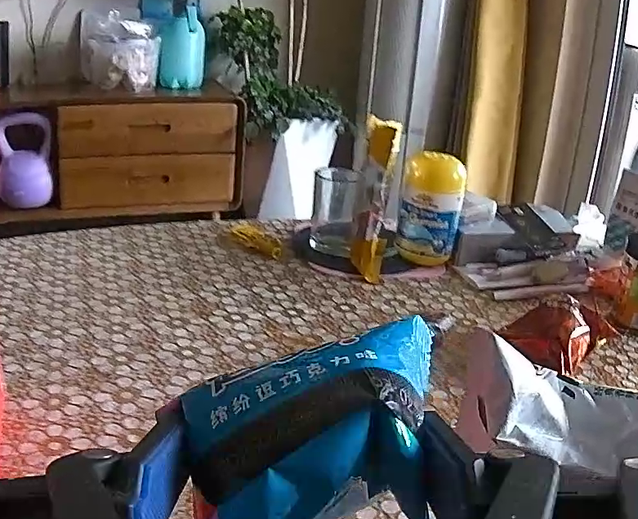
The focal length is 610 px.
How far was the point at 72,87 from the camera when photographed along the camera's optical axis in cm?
156.8

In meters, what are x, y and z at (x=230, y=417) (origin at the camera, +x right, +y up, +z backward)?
(-0.018, -0.033, -0.124)

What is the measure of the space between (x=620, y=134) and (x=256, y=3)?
1.119 m

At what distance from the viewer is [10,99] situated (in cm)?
143.5

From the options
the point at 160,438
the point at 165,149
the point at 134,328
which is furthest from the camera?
the point at 165,149

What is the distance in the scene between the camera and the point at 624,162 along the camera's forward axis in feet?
5.432

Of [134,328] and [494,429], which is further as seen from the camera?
[134,328]

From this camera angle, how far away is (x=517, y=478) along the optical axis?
8.9 centimetres

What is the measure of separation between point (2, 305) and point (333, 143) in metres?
1.428

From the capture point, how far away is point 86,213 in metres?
1.563

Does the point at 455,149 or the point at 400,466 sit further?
the point at 455,149

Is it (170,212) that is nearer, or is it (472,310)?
(472,310)

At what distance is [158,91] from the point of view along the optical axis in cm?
157.3

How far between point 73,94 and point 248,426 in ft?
5.180

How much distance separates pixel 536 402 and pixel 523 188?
1.566 metres

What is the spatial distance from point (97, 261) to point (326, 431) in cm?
48.4

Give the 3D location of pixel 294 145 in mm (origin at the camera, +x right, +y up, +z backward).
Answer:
(-66, 310, -1654)

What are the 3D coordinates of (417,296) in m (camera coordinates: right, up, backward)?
(0.088, -0.033, -0.547)

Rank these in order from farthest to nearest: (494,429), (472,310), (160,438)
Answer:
1. (472,310)
2. (494,429)
3. (160,438)

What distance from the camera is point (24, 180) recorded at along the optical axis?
1.479 meters

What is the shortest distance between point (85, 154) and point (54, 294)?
3.691ft

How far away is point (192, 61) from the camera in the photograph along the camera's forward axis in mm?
1607

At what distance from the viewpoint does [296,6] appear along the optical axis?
168.5 cm
